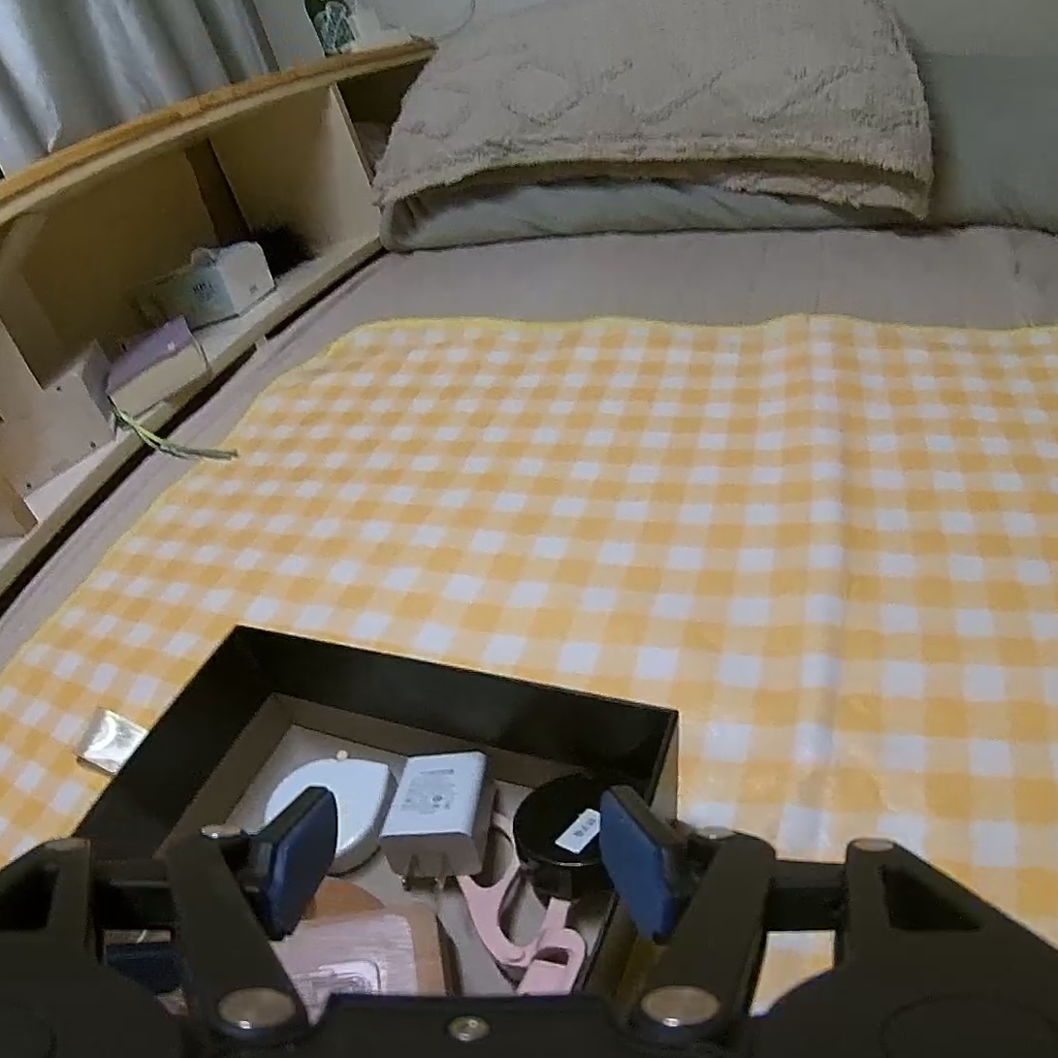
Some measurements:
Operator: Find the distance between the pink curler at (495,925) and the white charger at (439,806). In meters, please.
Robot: 0.050 meters.
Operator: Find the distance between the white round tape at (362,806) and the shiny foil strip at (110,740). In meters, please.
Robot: 0.167 meters.
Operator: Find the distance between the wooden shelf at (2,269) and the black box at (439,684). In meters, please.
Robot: 0.604 meters.
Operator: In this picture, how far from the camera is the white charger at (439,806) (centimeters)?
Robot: 26.2 centimeters.
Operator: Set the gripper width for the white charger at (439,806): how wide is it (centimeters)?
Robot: 3.8 centimeters.
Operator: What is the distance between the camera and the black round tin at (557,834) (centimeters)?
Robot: 24.6 centimeters.
